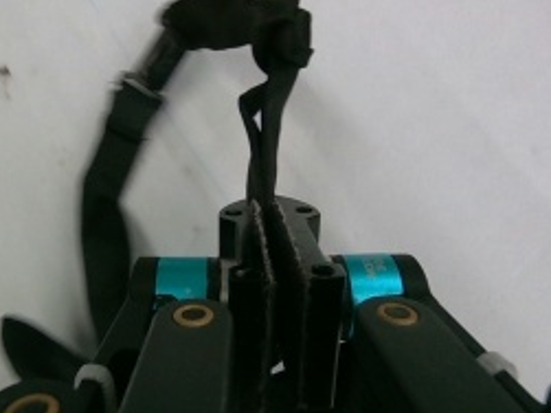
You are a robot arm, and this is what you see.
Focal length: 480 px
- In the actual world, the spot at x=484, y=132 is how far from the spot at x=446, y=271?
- 4.7 cm.
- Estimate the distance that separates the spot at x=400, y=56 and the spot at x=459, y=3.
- 2.9 cm.
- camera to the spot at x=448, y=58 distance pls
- 16.6 cm.
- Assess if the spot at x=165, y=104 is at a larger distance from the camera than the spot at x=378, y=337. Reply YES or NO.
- YES.
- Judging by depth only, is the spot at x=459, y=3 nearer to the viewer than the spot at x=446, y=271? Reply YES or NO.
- NO.
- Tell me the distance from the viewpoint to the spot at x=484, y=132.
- 16.0 cm.
